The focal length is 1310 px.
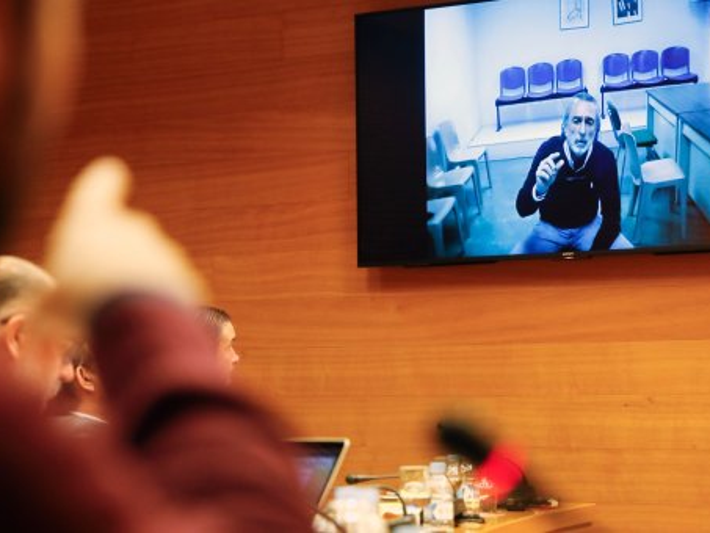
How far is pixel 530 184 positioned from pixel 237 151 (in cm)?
134

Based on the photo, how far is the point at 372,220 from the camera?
538cm

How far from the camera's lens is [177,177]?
5.83m

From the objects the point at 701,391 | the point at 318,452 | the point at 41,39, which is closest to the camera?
the point at 41,39

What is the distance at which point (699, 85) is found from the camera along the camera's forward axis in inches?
193

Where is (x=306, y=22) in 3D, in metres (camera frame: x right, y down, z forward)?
(-0.21, -1.05, 5.63)

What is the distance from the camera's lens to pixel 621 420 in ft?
16.4

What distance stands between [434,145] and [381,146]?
22 centimetres

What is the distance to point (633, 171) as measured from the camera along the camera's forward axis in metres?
5.02

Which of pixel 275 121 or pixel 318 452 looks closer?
pixel 318 452

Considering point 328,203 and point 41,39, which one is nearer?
point 41,39

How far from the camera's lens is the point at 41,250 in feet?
20.2

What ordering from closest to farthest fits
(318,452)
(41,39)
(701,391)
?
(41,39), (318,452), (701,391)

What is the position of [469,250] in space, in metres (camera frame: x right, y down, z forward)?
(0.46, -0.07, 5.24)

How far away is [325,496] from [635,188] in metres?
2.10

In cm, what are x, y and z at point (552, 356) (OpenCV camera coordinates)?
(77, 35, 512)

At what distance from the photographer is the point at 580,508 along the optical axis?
4.88 meters

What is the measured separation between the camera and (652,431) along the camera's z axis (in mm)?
4971

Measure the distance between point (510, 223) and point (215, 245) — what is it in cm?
134

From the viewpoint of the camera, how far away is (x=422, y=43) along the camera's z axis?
5.32 m

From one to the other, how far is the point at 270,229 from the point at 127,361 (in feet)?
16.8

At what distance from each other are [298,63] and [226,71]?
0.36 meters

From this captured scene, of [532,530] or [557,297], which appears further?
[557,297]
